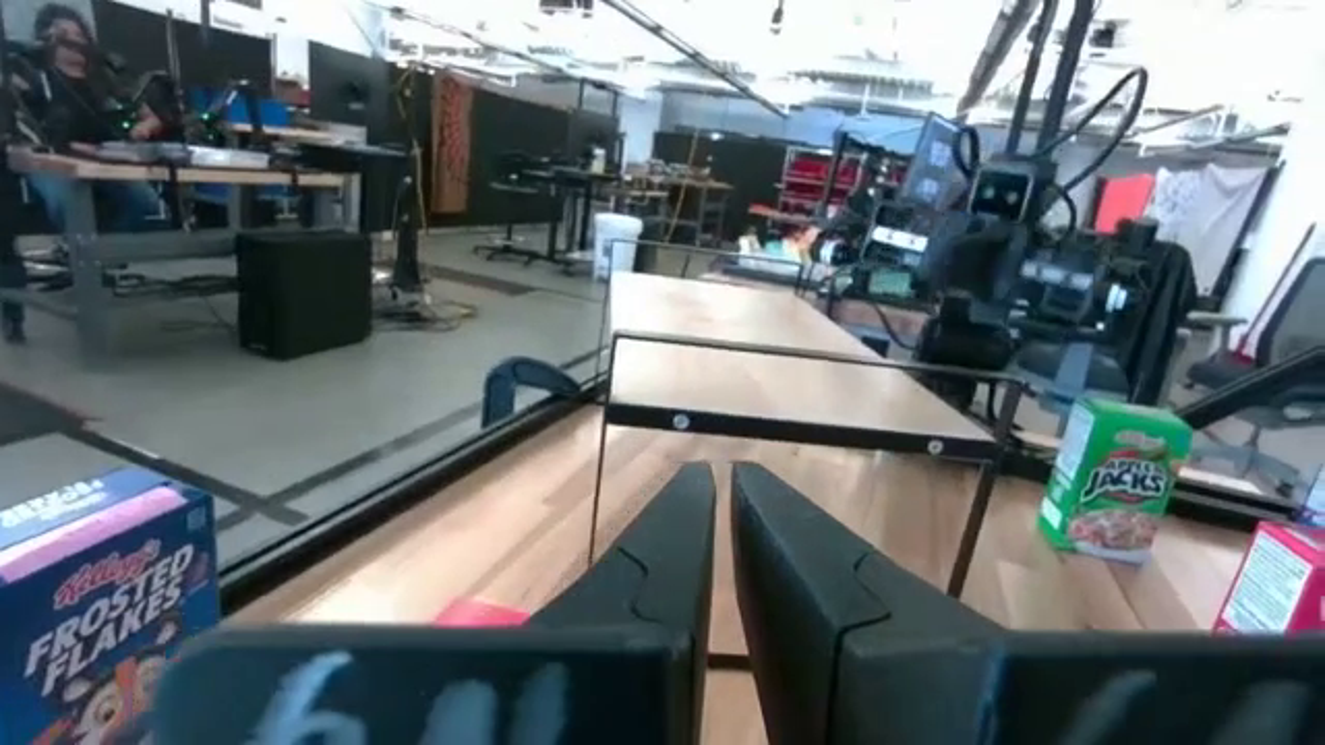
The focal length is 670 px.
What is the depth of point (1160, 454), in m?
0.53
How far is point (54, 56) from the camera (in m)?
3.06
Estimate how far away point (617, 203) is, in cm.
529.9
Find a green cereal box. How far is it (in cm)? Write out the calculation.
Pixel: (1125, 448)
Opposite edges: (1090, 553), (1138, 406)
Apparent size = √((1138 − 1090)² + (553 − 406)²) = 155 px
Real size ≈ 12.7 cm
Depth = focal length × real size / apparent size = 670 × 12.7 / 155 = 54.9 cm
